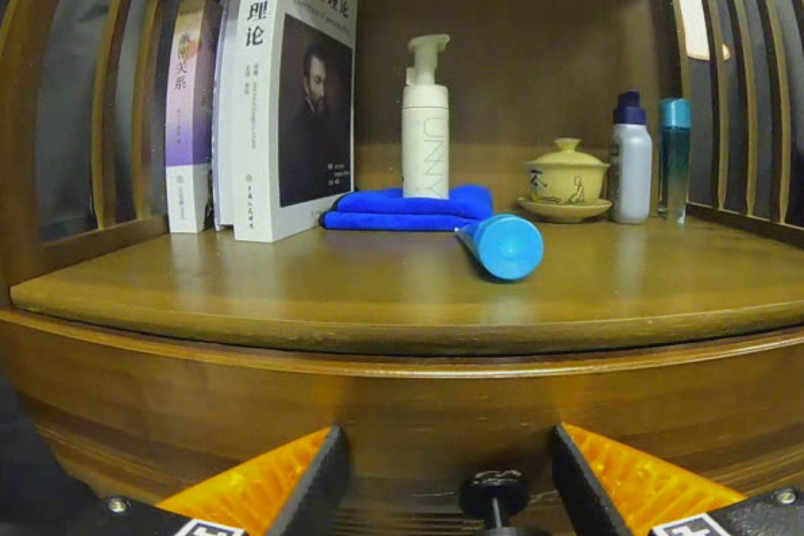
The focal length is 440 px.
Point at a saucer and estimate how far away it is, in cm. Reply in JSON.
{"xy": [561, 212], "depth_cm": 36.6}
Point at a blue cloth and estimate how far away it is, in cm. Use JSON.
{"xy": [370, 209], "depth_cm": 34.4}
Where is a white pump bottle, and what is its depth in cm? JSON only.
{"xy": [424, 95], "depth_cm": 36.0}
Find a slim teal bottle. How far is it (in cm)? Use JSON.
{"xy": [676, 111], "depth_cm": 36.7}
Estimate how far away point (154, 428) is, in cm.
13.9
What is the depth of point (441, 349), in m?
0.148
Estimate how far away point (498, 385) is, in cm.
13.5
